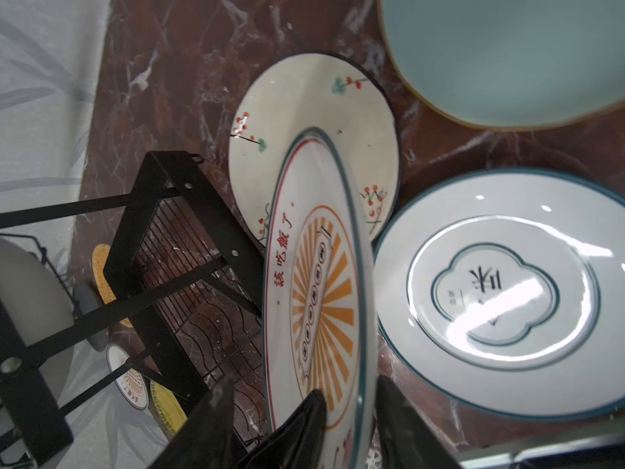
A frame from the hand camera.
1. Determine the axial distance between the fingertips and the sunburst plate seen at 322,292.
0.051 m from the fingertips.
